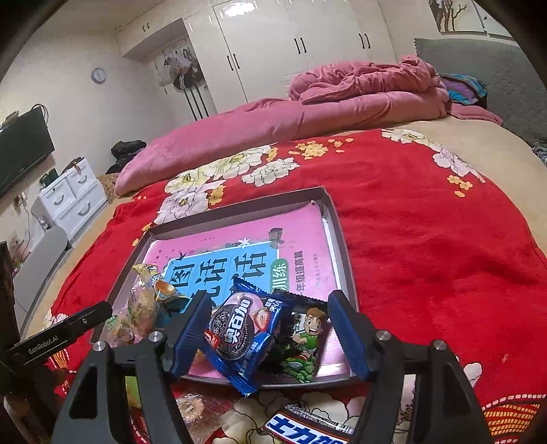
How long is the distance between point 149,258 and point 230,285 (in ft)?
0.579

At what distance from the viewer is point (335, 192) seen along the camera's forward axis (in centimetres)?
27.7

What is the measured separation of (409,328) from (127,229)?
1.797 feet

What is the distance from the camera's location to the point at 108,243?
15.66 inches

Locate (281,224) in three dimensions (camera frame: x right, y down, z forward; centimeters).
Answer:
(1.3, -1.9, 27.2)

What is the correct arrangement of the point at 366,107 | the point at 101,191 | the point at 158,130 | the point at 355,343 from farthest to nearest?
1. the point at 158,130
2. the point at 101,191
3. the point at 366,107
4. the point at 355,343

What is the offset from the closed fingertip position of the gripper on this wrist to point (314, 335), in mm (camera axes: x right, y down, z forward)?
(29, 30, 3)

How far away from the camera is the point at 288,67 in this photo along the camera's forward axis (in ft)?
5.943

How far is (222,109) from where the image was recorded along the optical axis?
218.4 cm

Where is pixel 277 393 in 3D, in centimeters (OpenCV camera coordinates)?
(0.5, 12.1, 13.2)

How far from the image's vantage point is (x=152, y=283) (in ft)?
0.694

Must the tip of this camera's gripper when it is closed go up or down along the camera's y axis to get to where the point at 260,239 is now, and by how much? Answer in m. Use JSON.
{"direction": "up", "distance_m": 0.036}

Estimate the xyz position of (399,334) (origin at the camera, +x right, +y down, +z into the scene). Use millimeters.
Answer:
(100, 75, 130)

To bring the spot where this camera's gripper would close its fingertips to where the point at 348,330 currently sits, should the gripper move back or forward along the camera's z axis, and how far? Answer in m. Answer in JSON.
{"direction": "back", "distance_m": 0.045}

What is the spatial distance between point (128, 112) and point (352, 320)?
3000mm

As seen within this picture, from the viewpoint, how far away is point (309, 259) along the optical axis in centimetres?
21.7

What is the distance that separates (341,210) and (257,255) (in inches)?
4.66

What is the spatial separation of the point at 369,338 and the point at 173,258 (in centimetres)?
28.8

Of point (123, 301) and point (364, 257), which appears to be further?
point (123, 301)

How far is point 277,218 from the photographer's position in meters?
0.282

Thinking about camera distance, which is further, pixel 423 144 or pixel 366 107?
pixel 366 107

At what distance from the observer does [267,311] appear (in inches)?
5.22

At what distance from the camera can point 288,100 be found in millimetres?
819

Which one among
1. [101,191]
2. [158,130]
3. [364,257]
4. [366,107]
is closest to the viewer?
[364,257]

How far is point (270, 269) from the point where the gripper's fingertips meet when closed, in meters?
0.096

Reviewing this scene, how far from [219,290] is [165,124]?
11.125 ft

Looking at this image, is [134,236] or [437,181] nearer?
[437,181]
